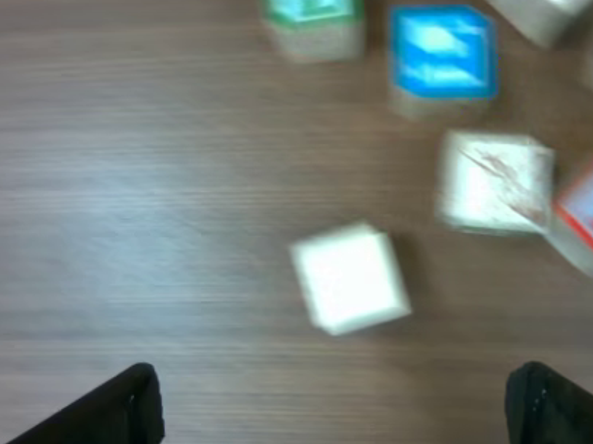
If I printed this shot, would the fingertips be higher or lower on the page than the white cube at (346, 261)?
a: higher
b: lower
b
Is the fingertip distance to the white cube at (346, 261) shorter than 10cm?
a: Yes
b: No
a
